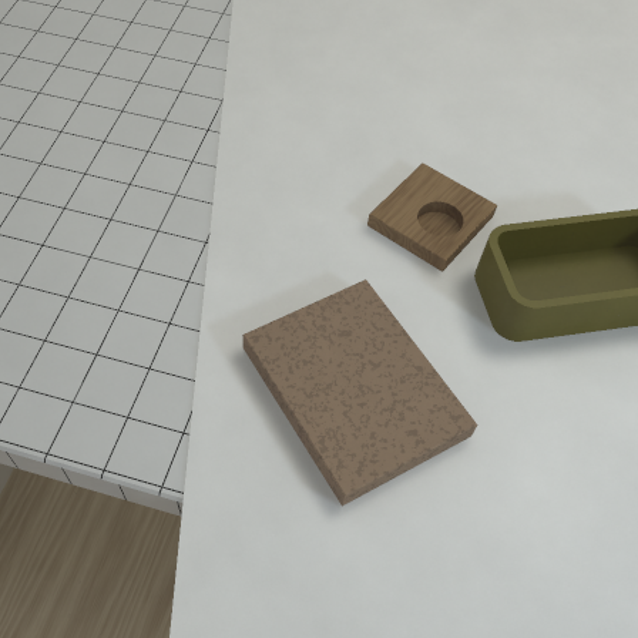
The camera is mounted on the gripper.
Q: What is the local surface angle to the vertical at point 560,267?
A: 90°.
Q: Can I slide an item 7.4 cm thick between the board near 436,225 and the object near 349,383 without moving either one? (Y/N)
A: N.
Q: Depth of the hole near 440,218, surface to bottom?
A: 1.0 cm.
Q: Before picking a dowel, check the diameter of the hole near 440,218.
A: 3.1 cm.
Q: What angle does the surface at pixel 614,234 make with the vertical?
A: 0°.
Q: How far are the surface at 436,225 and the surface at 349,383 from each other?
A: 15.3 cm.
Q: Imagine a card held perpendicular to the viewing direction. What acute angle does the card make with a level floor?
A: 35°.
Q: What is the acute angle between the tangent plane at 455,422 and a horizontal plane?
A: 0°.
